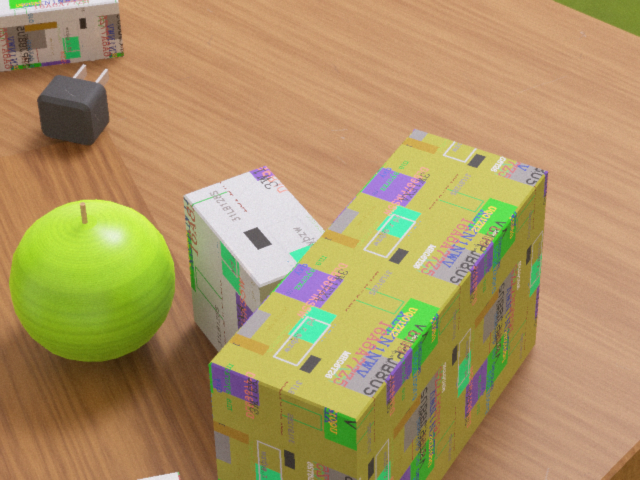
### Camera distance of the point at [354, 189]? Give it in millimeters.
Approx. 911 mm

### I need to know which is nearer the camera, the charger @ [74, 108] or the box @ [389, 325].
The box

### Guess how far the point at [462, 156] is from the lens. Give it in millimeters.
Approx. 766 mm

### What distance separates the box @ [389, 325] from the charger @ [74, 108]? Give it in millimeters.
Approx. 296 mm

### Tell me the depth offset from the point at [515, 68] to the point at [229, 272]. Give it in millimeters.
Approx. -216 mm

